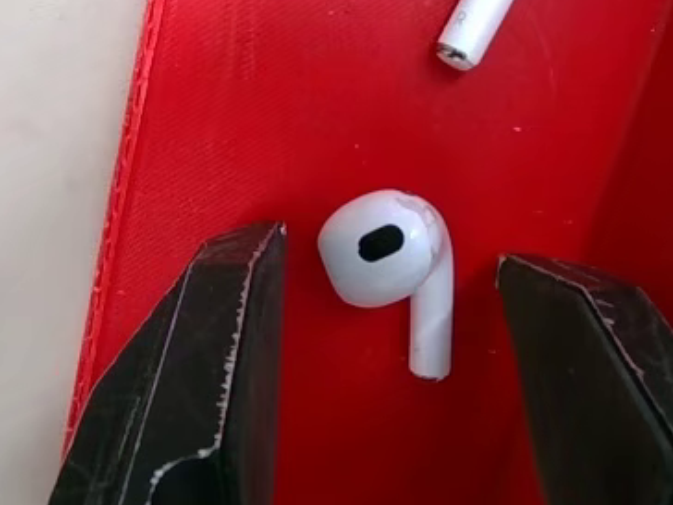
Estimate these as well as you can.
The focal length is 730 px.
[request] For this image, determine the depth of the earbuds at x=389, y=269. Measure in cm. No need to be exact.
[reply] The camera is 9 cm from the earbuds at x=389, y=269.
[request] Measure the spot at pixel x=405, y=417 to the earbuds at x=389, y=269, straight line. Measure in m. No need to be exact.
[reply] Roughly 0.03 m.
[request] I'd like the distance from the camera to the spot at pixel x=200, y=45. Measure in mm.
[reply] About 96 mm from the camera.
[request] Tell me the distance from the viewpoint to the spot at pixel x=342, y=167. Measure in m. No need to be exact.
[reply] It's about 0.10 m away.
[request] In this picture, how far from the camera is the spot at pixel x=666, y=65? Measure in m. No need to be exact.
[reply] 0.10 m.
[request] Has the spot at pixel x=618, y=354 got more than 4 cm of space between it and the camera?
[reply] Yep.
